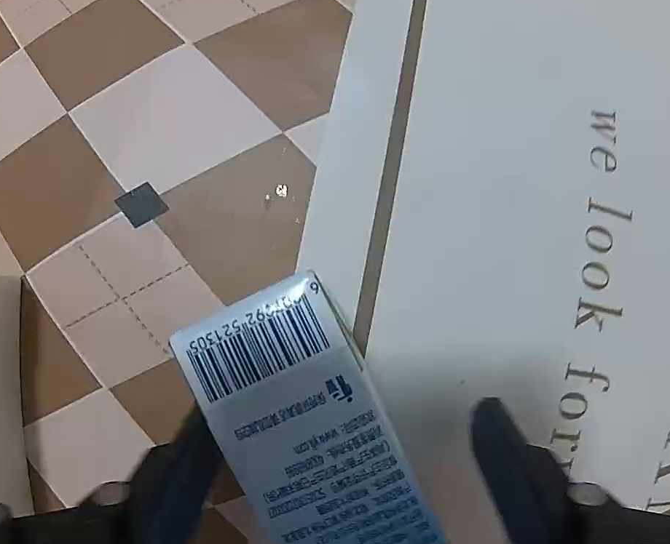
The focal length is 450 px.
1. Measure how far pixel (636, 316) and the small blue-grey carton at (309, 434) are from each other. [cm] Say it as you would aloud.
twelve centimetres
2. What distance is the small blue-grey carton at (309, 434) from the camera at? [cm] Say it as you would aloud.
eight centimetres
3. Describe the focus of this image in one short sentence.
The image is a little soft, with the gripper fingers blurred and the fine print hard to read.
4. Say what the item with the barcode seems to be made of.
Thin cardboard
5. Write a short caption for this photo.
Gripper over a small carton on a patterned surface
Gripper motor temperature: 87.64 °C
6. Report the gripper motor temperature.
87.64 °C
